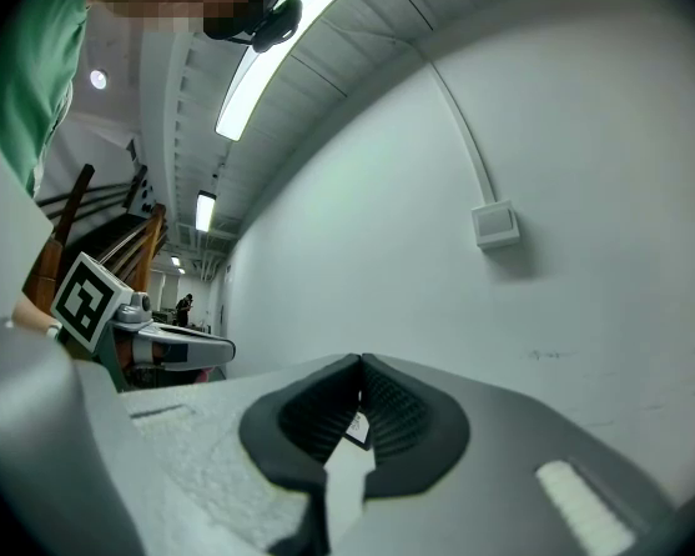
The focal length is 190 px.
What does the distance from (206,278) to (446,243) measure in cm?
735.2

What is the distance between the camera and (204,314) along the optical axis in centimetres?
583.1

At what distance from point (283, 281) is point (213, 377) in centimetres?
279.4

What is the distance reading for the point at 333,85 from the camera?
916 millimetres

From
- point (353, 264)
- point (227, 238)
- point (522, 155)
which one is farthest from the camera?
point (227, 238)

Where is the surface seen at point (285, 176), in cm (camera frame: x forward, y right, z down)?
(152.3, -57.6, -89.8)

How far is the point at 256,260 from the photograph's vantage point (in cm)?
168.8

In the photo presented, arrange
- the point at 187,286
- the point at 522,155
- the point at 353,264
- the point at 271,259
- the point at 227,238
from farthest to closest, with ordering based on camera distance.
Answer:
the point at 187,286
the point at 227,238
the point at 271,259
the point at 353,264
the point at 522,155

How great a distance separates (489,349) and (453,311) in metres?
0.11

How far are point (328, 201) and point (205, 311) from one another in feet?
23.65

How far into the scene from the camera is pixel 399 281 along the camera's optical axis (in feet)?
1.69

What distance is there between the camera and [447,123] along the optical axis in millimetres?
434

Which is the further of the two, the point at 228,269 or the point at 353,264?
the point at 228,269

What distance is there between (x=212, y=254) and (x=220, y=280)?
0.59 m

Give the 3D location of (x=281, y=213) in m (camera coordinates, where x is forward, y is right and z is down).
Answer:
(1.375, -0.519, -0.495)

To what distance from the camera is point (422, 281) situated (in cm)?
46.3

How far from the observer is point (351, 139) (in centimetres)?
82.4

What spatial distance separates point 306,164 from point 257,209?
1.22 meters

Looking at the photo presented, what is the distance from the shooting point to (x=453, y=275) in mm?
402

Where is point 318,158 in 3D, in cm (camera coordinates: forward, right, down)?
(106.6, -19.5, -76.2)

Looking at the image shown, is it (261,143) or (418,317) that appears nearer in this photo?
(418,317)

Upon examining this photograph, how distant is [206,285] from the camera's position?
5948 millimetres

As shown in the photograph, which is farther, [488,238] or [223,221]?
[223,221]
